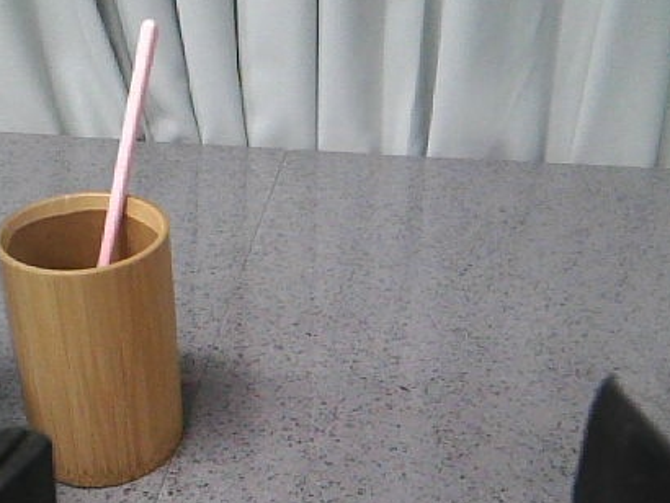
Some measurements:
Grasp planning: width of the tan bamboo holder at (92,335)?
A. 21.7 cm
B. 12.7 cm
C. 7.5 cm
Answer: C. 7.5 cm
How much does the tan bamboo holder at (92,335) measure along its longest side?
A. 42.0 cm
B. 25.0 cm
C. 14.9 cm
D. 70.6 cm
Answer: C. 14.9 cm
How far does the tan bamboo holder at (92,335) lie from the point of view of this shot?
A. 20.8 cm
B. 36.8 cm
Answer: B. 36.8 cm
